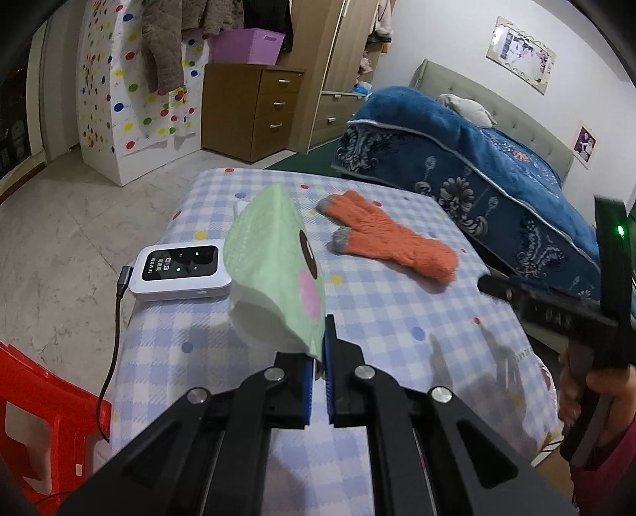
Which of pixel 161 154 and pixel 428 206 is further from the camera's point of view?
pixel 161 154

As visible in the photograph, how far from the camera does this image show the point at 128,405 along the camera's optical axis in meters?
0.113

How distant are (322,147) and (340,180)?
150.6 centimetres

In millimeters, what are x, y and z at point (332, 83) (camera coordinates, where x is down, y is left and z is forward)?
(-1233, -103, 1289)

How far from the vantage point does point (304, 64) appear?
3.638 ft

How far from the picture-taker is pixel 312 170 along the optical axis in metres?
1.337

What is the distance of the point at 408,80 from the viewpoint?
70.78 inches

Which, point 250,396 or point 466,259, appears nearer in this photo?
point 250,396

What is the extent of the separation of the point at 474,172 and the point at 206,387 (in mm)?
612

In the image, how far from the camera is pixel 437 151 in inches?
18.40

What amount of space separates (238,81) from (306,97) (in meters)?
0.457

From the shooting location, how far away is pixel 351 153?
567mm

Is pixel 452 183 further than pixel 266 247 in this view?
Yes

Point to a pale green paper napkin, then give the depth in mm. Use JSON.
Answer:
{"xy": [274, 270], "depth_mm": 73}

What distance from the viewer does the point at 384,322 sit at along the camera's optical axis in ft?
0.692

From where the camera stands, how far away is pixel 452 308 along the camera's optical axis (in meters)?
0.243

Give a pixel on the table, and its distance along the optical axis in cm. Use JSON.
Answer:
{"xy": [398, 310], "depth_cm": 22.4}

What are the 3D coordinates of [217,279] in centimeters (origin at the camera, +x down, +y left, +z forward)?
(0.9, 7.9, 18.3)

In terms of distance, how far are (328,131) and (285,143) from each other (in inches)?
16.09
